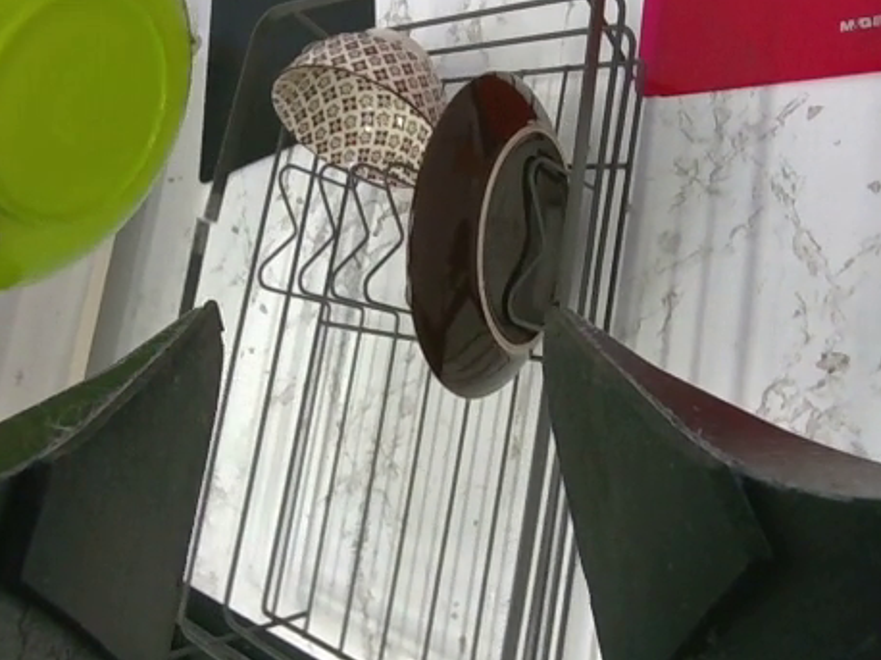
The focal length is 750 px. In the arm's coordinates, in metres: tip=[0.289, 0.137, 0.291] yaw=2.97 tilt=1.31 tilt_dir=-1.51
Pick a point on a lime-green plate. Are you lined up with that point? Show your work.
Lime-green plate: pixel (12, 62)
Going straight down, the gripper lands at: (769, 422)
Gap right in the image ≈ -0.123 m
Gap up in the image ≈ 0.095 m
Image right, in the arm's axes = (cos(yaw), sin(yaw)) = (cos(2.97), sin(2.97)) = (-0.985, 0.171)
Image up, in the arm's axes = (-sin(yaw), cos(yaw)) = (-0.171, -0.985)
Move = gap right · image right + gap up · image up = -0.123 · (-0.985, 0.171) + 0.095 · (-0.171, -0.985) = (0.105, -0.115) m
New position = tip + move = (0.289, 0.137) + (0.105, -0.115) = (0.394, 0.022) m
Length of the move = √(0.105² + (-0.115)²) = 0.156 m
Lined up (within 0.02 m)? 0.156 ≥ 0.02, so no
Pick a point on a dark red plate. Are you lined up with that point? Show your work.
Dark red plate: pixel (491, 183)
Going straight down, the gripper lands at: (769, 422)
Gap right in the image ≈ -0.062 m
Gap up in the image ≈ 0.096 m
Image right, in the arm's axes = (cos(yaw), sin(yaw)) = (cos(2.97), sin(2.97)) = (-0.985, 0.171)
Image up, in the arm's axes = (-sin(yaw), cos(yaw)) = (-0.171, -0.985)
Move = gap right · image right + gap up · image up = -0.062 · (-0.985, 0.171) + 0.096 · (-0.171, -0.985) = (0.045, -0.105) m
New position = tip + move = (0.289, 0.137) + (0.045, -0.105) = (0.334, 0.032) m
Length of the move = √(0.045² + (-0.105)²) = 0.114 m
Lined up (within 0.02 m)? 0.114 ≥ 0.02, so no
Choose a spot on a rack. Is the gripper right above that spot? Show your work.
Rack: pixel (383, 520)
Going straight down, the gripper lands at: (769, 422)
Gap right in the image ≈ -0.235 m
Gap up in the image ≈ -0.044 m
Image right, in the arm's axes = (cos(yaw), sin(yaw)) = (cos(2.97), sin(2.97)) = (-0.985, 0.171)
Image up, in the arm's axes = (-sin(yaw), cos(yaw)) = (-0.171, -0.985)
Move = gap right · image right + gap up · image up = -0.235 · (-0.985, 0.171) + (-0.044) · (-0.171, -0.985) = (0.239, 0.003) m
New position = tip + move = (0.289, 0.137) + (0.239, 0.003) = (0.528, 0.140) m
Length of the move = √(0.239² + 0.003²) = 0.239 m
Lined up (within 0.02 m)? 0.239 ≥ 0.02, so no
